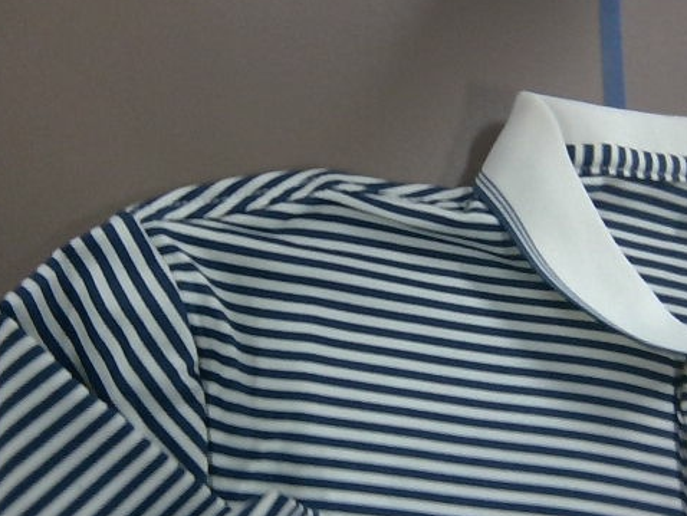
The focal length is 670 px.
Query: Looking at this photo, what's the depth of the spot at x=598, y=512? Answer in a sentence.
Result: The camera is 0.216m from the spot at x=598, y=512.
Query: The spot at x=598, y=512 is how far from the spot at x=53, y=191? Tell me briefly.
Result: About 0.200m.
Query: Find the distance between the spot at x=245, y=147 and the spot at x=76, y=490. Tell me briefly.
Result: About 0.117m apart.
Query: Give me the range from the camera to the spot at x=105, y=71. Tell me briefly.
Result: Somewhere near 0.218m.
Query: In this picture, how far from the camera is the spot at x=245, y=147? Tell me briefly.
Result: Estimated at 0.224m.
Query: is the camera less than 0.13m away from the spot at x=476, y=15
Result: No.
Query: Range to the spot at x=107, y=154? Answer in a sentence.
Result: That's 0.211m.
